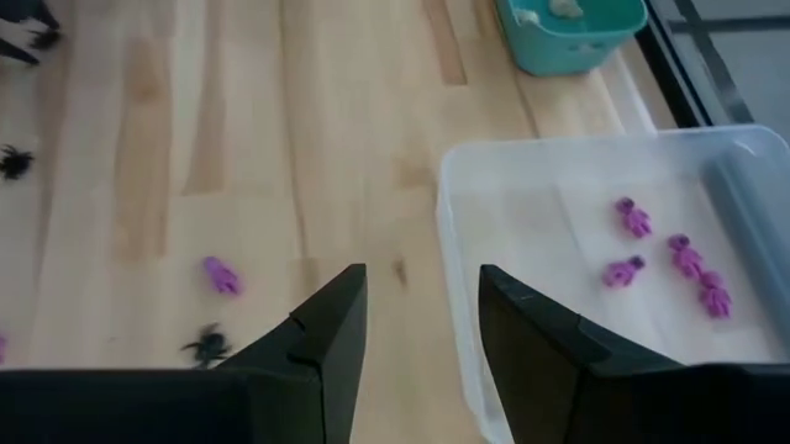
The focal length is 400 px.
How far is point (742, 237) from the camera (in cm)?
31.8
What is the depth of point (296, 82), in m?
0.359
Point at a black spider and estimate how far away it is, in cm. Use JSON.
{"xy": [212, 347], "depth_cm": 27.4}
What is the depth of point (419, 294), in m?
0.298
